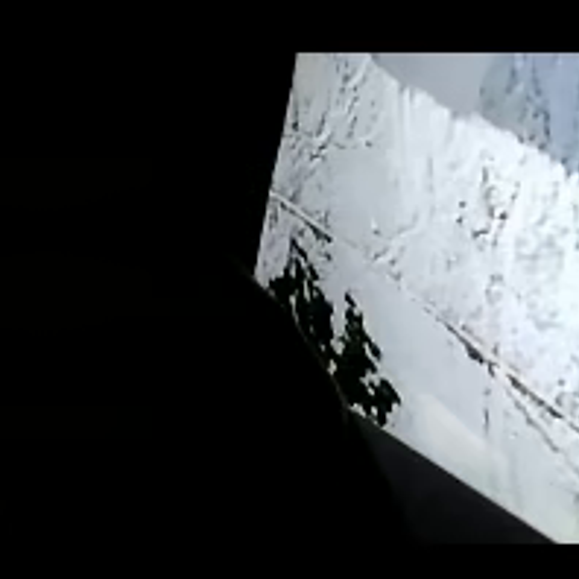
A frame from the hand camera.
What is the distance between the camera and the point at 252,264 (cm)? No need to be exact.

Somewhere near 27 cm.

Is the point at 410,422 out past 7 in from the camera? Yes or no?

Yes

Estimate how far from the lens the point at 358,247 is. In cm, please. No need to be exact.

25 cm from the camera.

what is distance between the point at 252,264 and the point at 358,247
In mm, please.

I get 46 mm.

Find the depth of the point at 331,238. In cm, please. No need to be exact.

It's about 25 cm away.

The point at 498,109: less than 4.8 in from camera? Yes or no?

No

